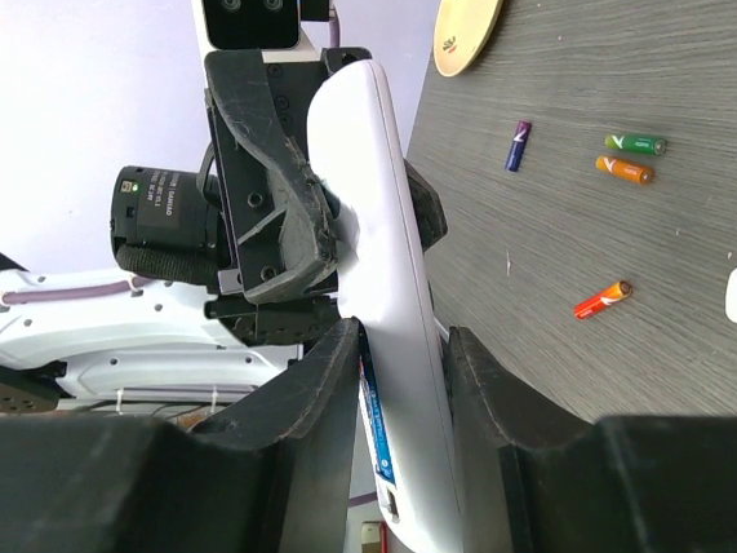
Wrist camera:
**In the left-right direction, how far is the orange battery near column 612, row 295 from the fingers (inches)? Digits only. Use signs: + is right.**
4.8

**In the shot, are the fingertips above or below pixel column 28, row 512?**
above

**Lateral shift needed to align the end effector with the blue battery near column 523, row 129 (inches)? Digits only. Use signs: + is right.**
3.6

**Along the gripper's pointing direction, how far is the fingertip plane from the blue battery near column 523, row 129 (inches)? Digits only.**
11.0

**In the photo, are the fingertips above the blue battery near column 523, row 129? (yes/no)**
no

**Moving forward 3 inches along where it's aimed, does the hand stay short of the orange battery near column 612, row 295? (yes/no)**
yes

